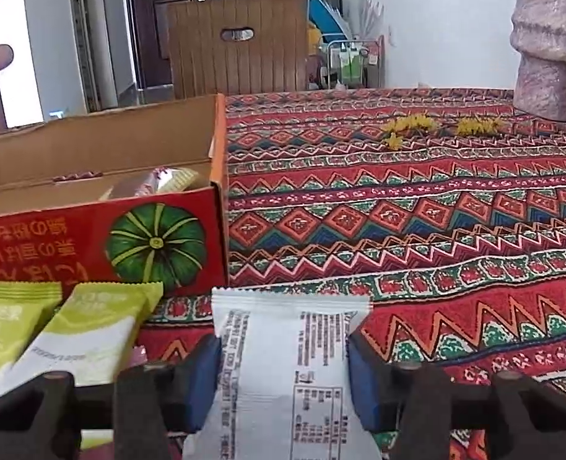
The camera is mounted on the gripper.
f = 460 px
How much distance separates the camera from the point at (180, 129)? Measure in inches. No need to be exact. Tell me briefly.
In camera coordinates, the point at (180, 129) has a depth of 17 in.
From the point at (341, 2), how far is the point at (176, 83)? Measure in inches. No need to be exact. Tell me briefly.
Measured point to point, the point at (341, 2) and the point at (176, 83) are 82 in apart.
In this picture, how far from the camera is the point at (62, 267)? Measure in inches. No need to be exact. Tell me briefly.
Looking through the camera, the point at (62, 267) is about 10 in away.
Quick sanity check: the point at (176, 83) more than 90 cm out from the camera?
Yes.
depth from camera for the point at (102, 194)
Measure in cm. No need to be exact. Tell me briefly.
The range from the camera to the point at (102, 194) is 41 cm.
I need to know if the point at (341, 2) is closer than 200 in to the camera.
Yes.
